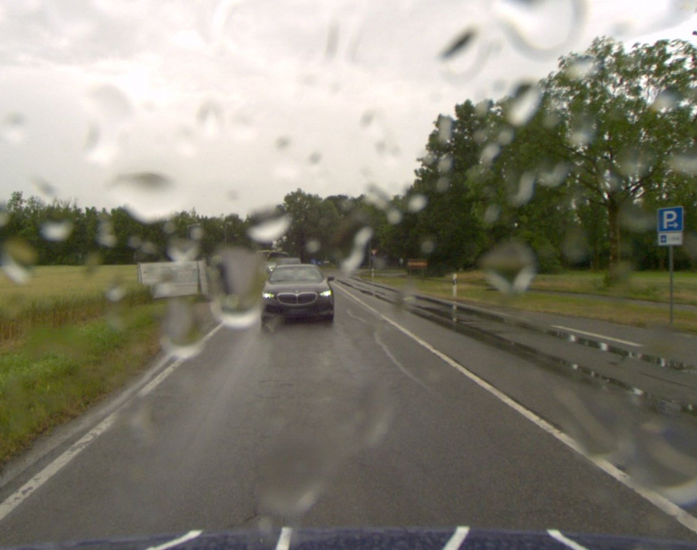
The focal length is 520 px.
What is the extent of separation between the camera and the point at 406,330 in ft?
40.7

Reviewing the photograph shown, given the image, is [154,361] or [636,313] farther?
[636,313]

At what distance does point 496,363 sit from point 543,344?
8.25ft

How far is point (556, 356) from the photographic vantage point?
9394 mm

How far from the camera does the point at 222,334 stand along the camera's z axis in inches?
468

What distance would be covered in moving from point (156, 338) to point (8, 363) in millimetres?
3260

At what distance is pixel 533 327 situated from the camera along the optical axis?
1362cm

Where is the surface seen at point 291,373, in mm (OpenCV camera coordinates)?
(-891, 1449, 7605)

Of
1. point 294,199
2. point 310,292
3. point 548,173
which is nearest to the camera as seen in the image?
point 310,292

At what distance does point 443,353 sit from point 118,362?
5.41 m

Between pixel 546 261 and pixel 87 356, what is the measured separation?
82991 mm

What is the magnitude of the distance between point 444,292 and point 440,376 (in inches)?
806

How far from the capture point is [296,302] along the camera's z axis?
41.2ft

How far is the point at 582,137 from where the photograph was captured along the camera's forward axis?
26.6 m

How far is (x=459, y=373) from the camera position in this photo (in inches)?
300

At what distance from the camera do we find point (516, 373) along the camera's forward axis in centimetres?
771

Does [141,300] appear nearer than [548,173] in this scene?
Yes

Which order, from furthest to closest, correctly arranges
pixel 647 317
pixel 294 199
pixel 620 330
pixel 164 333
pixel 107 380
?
1. pixel 294 199
2. pixel 647 317
3. pixel 620 330
4. pixel 164 333
5. pixel 107 380

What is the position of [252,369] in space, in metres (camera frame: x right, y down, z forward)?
(-1.58, 1.49, 8.12)

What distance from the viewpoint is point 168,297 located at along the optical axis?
26.6 meters

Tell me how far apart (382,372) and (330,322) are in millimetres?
5916

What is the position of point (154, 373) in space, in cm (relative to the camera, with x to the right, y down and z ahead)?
(-305, 154, 781)

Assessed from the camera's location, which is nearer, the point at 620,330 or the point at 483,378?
the point at 483,378
